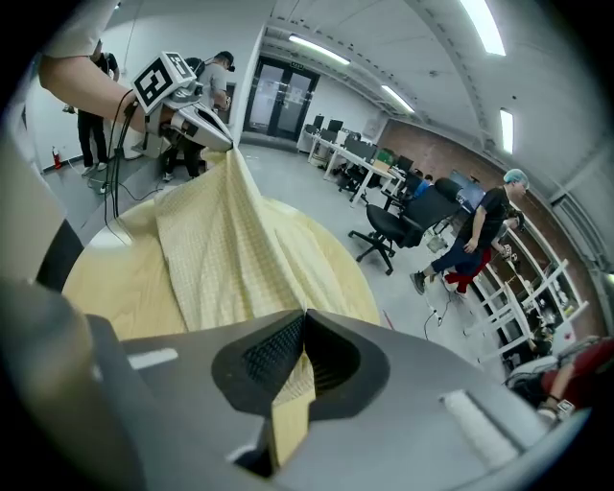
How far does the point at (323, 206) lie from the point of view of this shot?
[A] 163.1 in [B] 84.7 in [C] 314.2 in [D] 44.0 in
B
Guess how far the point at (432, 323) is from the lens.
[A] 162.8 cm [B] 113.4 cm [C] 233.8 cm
B
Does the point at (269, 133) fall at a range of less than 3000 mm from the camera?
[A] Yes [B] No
B
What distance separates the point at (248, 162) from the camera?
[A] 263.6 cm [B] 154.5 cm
A
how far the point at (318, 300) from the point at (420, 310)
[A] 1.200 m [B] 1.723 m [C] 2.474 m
B
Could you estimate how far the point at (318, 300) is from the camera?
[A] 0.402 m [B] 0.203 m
B
